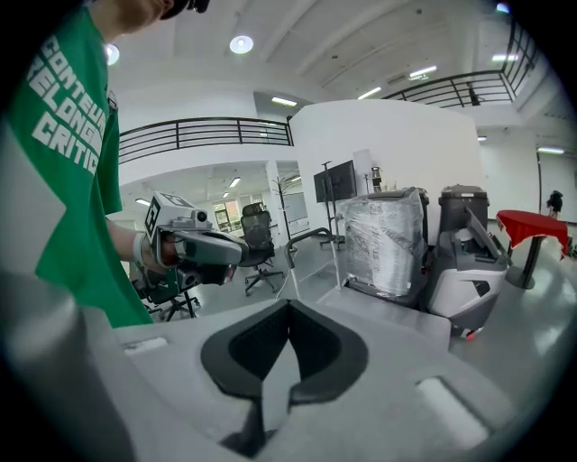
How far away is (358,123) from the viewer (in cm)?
198.5

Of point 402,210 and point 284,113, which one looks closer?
point 402,210

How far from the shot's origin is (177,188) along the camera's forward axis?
144.03 inches

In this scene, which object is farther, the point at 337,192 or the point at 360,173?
the point at 337,192

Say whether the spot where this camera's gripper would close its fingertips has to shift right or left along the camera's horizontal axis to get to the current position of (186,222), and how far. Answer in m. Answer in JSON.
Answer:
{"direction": "left", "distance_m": 0.159}

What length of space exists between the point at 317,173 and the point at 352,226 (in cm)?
221.0

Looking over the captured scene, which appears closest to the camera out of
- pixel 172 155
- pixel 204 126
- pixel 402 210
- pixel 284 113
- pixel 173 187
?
pixel 402 210

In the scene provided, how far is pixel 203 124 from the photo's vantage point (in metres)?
2.30

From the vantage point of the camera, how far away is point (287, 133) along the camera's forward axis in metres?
3.52

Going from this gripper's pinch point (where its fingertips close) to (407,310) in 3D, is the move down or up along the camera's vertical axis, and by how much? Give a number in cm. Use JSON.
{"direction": "down", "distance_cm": 53.4}

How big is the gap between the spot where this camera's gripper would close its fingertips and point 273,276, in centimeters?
212.1

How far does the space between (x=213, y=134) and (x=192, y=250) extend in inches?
144.90

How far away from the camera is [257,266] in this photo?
182.9 centimetres

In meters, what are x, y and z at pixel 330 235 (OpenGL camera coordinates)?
(0.347, -0.014, -1.163)

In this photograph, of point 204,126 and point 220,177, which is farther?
point 220,177

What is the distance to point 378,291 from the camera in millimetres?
1032

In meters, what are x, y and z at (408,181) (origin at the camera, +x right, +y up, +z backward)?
(1.908, 0.848, -1.719)

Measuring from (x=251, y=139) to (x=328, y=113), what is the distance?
6.467 feet

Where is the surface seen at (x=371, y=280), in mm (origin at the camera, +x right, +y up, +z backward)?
(716, -404, -1070)

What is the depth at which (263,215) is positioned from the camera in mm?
1965

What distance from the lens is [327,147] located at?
269.8cm

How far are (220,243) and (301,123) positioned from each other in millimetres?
4141

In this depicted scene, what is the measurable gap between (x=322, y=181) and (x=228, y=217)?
5369 mm

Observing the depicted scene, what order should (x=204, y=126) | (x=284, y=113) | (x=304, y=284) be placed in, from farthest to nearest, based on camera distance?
(x=284, y=113) → (x=204, y=126) → (x=304, y=284)

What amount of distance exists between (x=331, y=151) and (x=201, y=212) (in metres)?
3.21

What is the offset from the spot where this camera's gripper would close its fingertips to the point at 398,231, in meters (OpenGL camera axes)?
(0.794, 0.074, -0.746)

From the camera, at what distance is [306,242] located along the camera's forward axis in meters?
3.60
